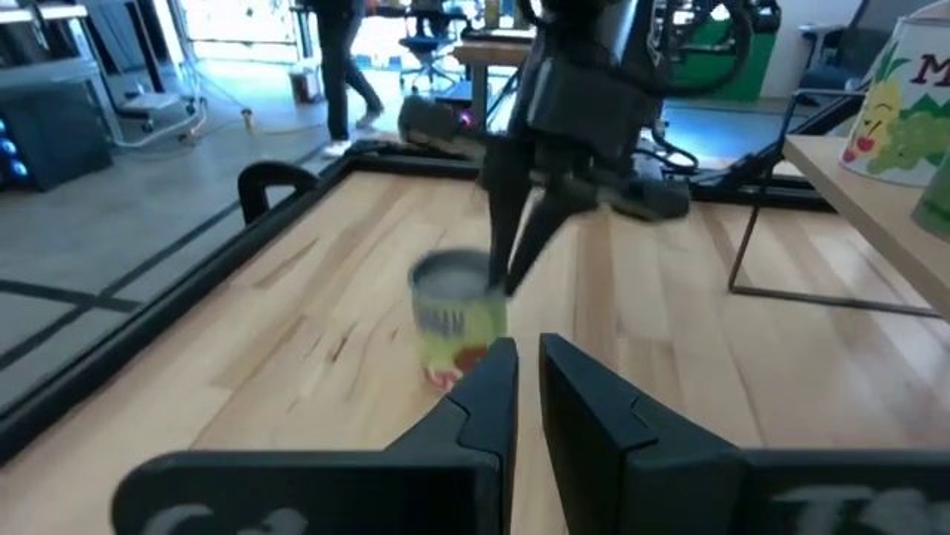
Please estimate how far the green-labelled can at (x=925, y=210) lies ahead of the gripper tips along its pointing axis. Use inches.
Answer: 5.5
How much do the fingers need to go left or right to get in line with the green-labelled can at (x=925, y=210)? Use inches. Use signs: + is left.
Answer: -8.4
